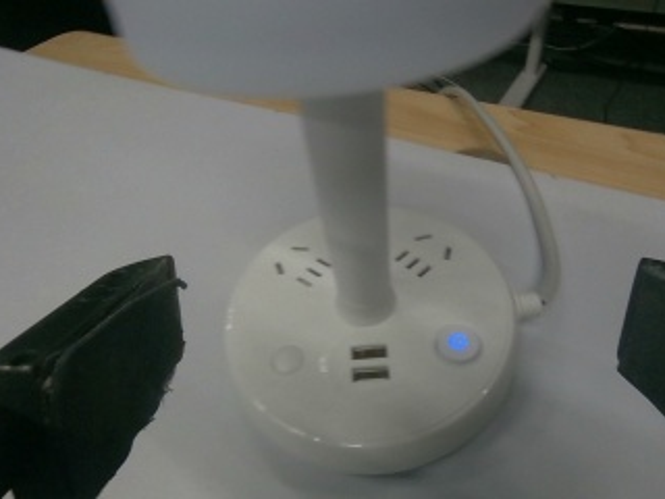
What's the depth to the point at (48, 354) in inches?
2.3in
What's the camera's distance to the point at (248, 342) in inches?
6.9in
What's the length of the vector from the point at (190, 154) to the point at (248, 342) in inches?
7.4in
Depth-wise, which is further back, the point at (547, 404) or the point at (533, 96)?
The point at (533, 96)
Does the camera see the point at (267, 67) from a shorter distance than the point at (190, 154)? Reply YES or NO.
YES
